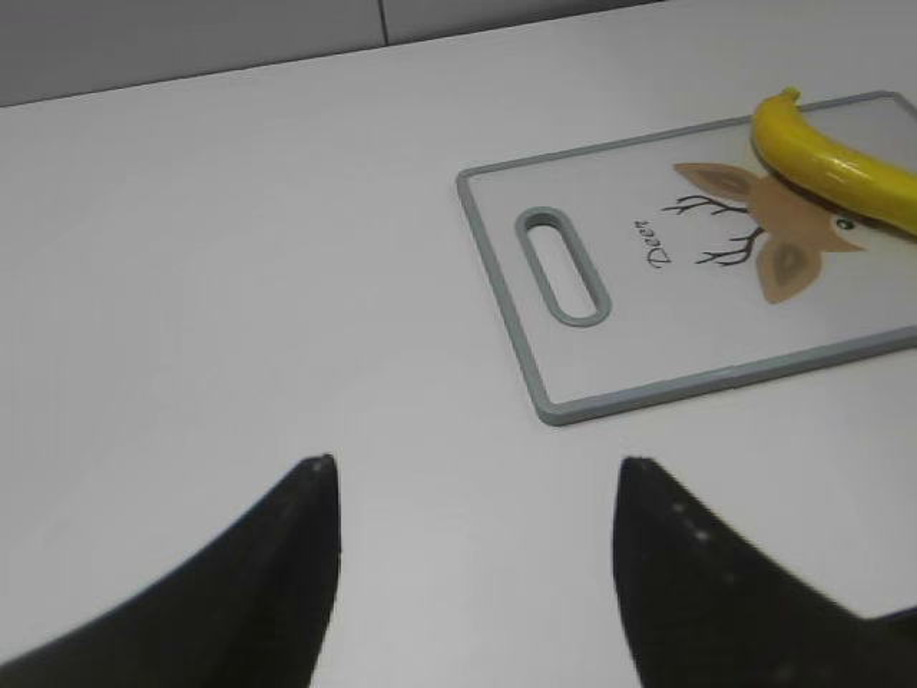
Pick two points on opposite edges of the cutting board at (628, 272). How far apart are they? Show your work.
Actual size ≈ 25.7 cm
Endpoints: (497, 301), (871, 220)
Size in pixels = √((871 - 497)² + (301 - 220)²) = 383 px
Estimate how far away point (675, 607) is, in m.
0.089
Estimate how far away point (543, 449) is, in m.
0.384
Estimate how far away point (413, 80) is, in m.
0.620
